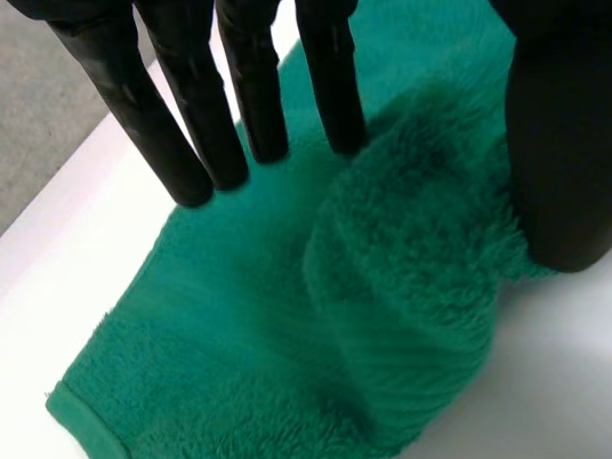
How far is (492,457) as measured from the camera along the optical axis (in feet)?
0.419

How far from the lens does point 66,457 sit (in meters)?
0.230

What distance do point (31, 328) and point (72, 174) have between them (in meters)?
0.225

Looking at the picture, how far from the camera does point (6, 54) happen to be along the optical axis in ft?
1.663

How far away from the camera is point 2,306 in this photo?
0.411m

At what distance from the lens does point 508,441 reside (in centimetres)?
12.8

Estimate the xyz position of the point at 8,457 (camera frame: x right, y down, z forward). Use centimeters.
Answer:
(-17.2, 13.2, 26.0)

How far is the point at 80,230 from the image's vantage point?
41.7cm

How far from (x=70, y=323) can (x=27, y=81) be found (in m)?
0.338

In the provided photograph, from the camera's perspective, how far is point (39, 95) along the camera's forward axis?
53.3 centimetres

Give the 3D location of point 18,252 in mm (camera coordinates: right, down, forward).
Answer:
(-296, 25, 472)

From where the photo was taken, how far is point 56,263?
15.89 inches

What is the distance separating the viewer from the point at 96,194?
1.465 ft

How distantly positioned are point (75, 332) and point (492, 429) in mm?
284

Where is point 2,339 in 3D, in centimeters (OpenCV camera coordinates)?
(-24.5, 9.0, 36.8)
